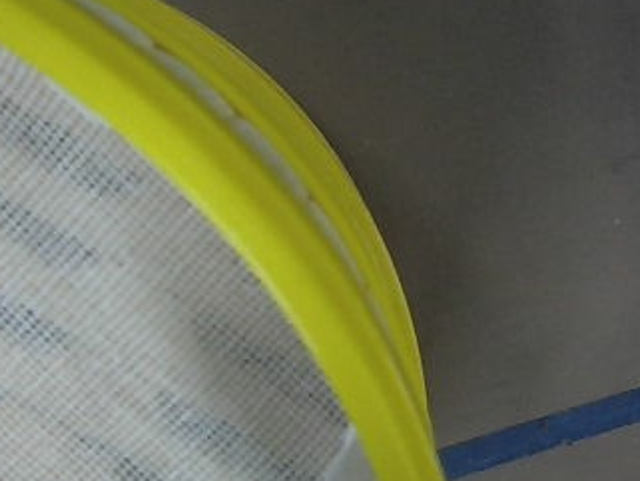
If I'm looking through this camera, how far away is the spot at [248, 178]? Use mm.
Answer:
112
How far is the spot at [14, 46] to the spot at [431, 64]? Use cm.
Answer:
14.7
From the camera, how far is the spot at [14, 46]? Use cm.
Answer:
10.8
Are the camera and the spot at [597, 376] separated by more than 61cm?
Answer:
no
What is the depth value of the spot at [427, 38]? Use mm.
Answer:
237
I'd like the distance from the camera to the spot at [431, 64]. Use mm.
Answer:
239
